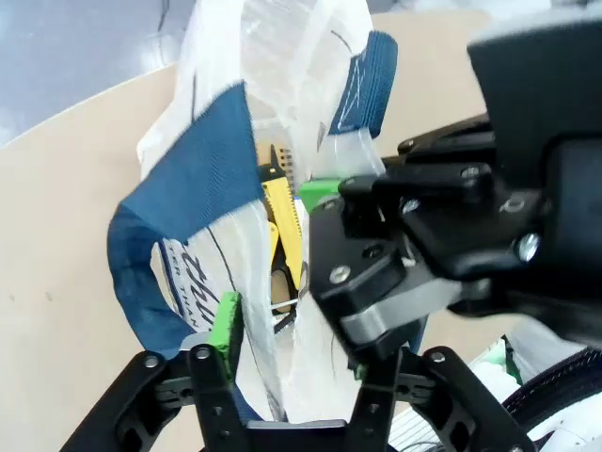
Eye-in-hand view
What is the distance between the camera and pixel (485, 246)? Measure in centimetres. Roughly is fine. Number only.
7
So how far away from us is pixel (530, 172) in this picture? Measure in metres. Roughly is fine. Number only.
0.07
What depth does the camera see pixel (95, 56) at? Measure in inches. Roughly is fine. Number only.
42
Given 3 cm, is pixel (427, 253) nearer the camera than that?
Nope.
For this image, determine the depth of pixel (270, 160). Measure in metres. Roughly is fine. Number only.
0.39
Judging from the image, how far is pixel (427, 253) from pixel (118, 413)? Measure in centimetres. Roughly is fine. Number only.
9
